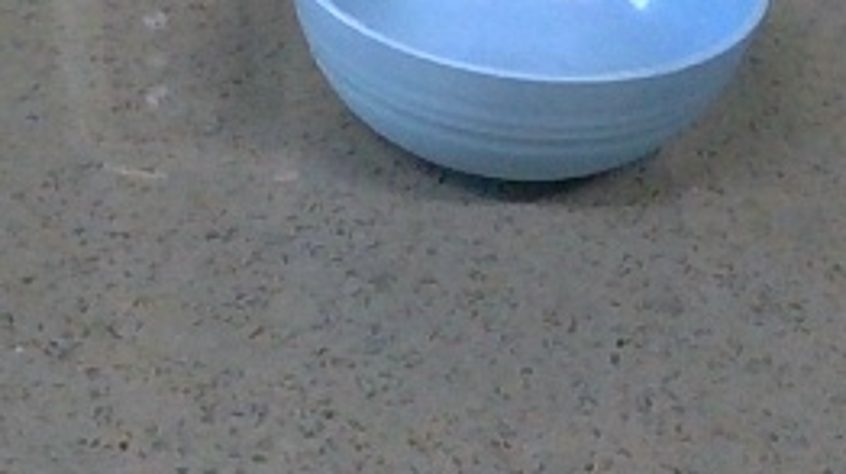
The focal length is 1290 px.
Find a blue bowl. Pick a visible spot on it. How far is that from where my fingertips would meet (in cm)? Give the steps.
Where the fingertips would meet: at (448, 341), depth ≈ 10.2 cm
Blue bowl: at (524, 8), depth ≈ 42.6 cm
Forward = object depth - fingertip depth = 42.6 - 10.2 = 32.4 cm
Right of the fingertips ≈ 5.4 cm
Down from the fingertips ≈ -4.2 cm
Distance = √(forward² + right² + down²) = √(32.4² + 5.4² + (-4.2)²) = 33.1 cm
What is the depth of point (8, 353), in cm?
30.0
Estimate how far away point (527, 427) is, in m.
0.287
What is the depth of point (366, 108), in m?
0.343
